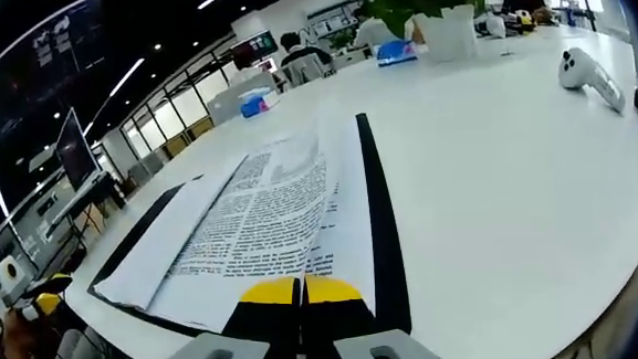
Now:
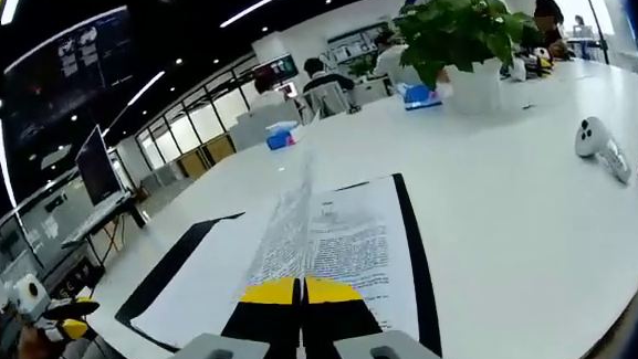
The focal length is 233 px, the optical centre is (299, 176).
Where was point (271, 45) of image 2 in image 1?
[250, 24]
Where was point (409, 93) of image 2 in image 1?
[382, 50]
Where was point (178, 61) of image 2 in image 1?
[157, 46]
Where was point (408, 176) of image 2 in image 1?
[374, 120]
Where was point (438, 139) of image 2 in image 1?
[409, 84]
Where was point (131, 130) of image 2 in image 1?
[115, 122]
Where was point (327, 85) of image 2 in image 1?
[306, 57]
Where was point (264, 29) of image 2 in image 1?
[243, 8]
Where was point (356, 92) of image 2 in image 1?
[336, 63]
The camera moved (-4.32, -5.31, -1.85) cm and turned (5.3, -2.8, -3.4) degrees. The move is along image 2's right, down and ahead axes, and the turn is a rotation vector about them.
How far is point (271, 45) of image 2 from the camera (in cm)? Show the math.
In image 1: (250, 24)
Lens distortion: too large to triangulate
Depth ≈ 477.6 cm
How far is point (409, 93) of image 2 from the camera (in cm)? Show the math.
In image 1: (382, 50)
Lens distortion: too large to triangulate
Depth ≈ 66.9 cm
